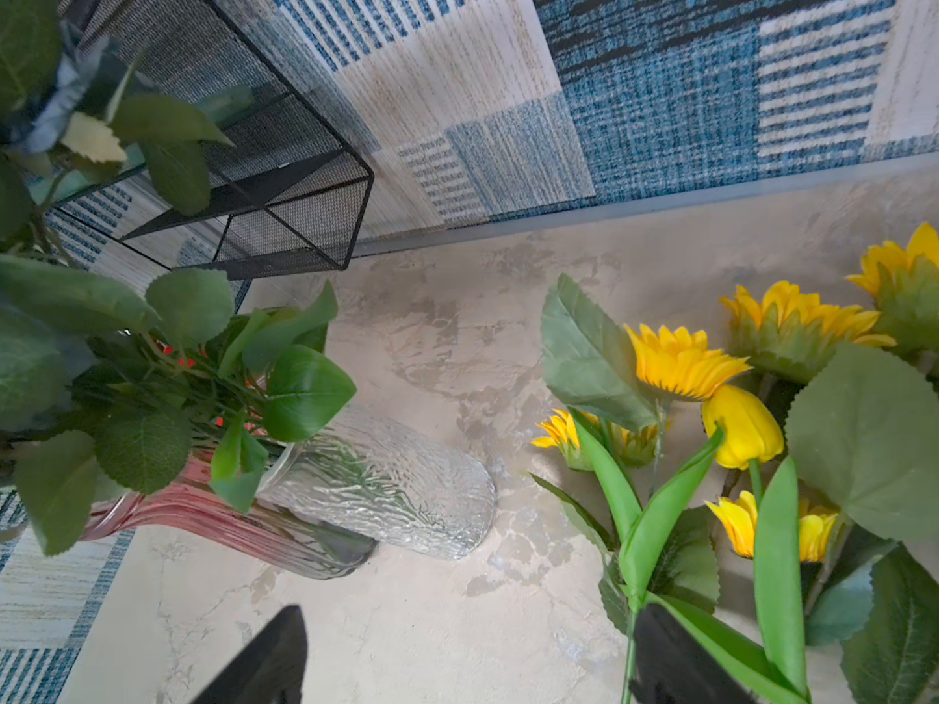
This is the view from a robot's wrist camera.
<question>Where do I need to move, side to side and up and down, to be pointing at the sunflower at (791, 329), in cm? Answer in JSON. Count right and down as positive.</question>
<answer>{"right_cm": 18.5, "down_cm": -0.1}</answer>
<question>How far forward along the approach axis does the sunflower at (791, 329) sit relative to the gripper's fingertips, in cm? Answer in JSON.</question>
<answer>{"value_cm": 18.1}</answer>
